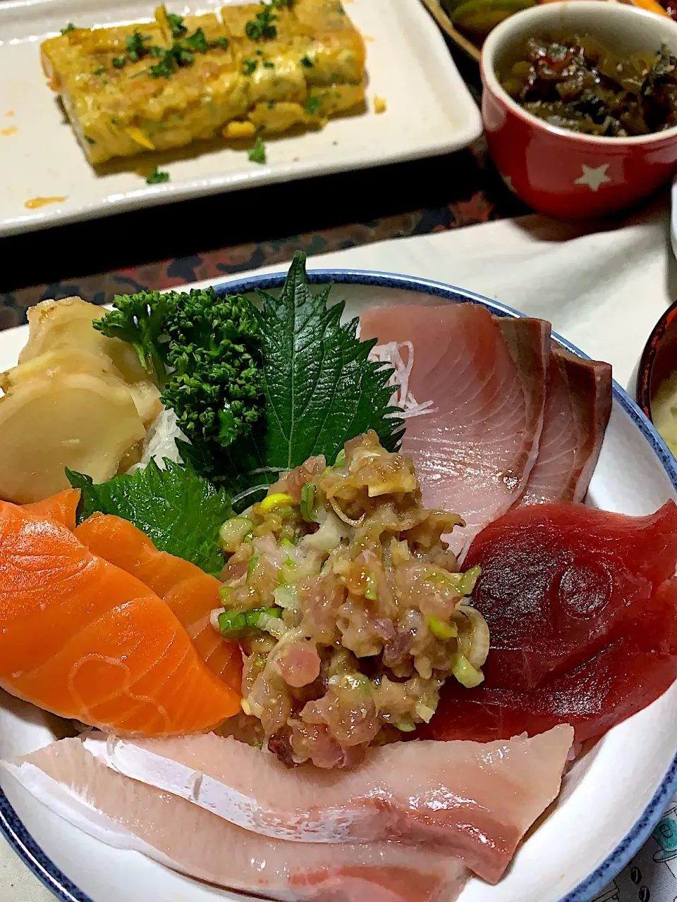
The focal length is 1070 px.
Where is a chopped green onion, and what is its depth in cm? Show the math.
Location: (247, 621)
Edge pixels: (218, 628), (281, 614)
Apparent size = √((281 - 218)² + (628 - 614)²) = 65 px
Real size ≈ 1.4 cm
Distance = focal length × real size / apparent size = 1070 × 1.4 / 65 = 23.0 cm
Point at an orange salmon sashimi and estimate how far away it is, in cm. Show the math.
Location: (167, 585)
Edge pixels: (95, 513), (241, 681)
Apparent size = √((241 - 95)² + (681 - 513)²) = 223 px
Real size ≈ 5.2 cm
Distance = focal length × real size / apparent size = 1070 × 5.2 / 223 = 25.0 cm
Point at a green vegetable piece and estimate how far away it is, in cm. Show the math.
Location: (313, 384)
Edge pixels: (302, 462), (305, 254)
Apparent size = √((305 - 302)² + (462 - 254)²) = 208 px
Real size ≈ 5.5 cm
Distance = focal length × real size / apparent size = 1070 × 5.5 / 208 = 28.3 cm
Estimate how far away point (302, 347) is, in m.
0.29
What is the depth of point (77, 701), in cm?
23.5
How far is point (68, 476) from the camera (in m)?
0.26
